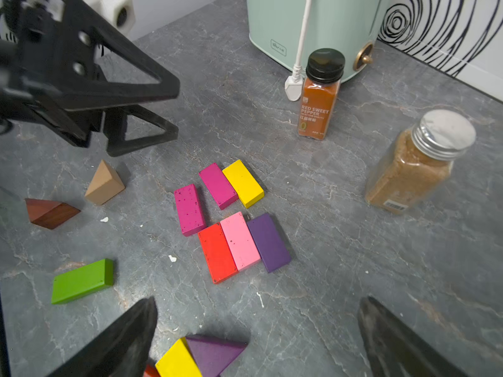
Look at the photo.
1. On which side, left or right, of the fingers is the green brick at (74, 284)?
Left.
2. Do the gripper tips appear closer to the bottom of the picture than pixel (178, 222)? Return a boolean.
True.
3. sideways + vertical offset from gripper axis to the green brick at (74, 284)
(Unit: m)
0.212 m to the left, 0.113 m down.
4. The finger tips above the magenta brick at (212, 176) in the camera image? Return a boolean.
False.
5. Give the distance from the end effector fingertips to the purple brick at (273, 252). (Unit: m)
0.147 m.
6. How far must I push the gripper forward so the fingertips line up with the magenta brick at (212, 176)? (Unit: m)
0.206 m.
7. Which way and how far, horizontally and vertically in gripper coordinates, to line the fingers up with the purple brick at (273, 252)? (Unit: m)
0.016 m to the right, 0.081 m down.
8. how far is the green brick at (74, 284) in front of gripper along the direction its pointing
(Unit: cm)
10.6 cm.
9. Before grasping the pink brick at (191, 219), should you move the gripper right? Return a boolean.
False
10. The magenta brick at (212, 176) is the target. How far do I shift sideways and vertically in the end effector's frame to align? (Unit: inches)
2.6 in to the left, 1.2 in down.
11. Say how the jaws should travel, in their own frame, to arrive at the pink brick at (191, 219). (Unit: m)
0.085 m to the left, 0.064 m down, 0.158 m forward.
